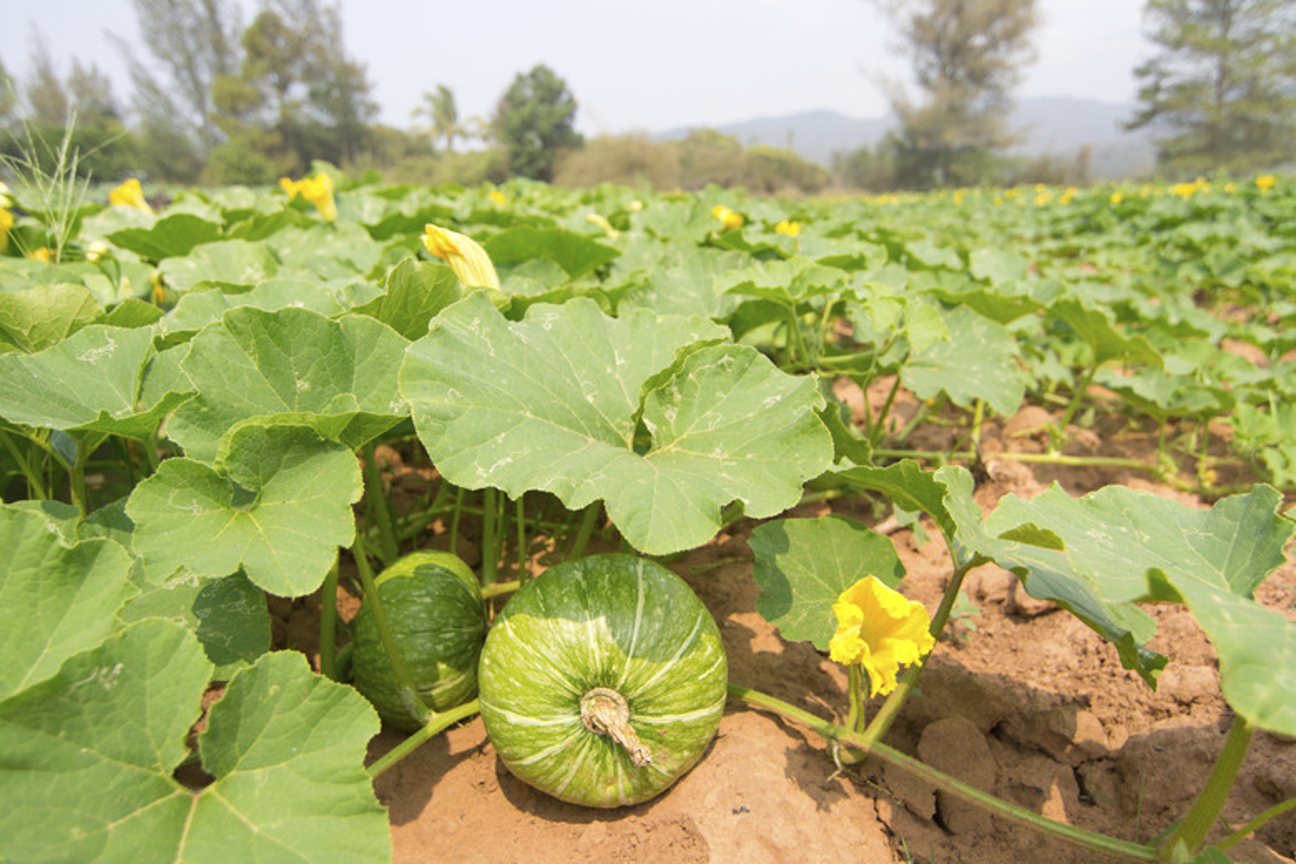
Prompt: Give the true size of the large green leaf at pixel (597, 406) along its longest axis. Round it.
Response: Roughly 0.29m at its longest.

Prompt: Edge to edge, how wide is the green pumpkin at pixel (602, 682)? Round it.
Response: 0.16m wide.

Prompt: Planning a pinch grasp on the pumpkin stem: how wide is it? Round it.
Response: Best guess: 0.03m.

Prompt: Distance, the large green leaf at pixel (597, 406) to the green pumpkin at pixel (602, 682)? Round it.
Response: Approximately 0.18m.

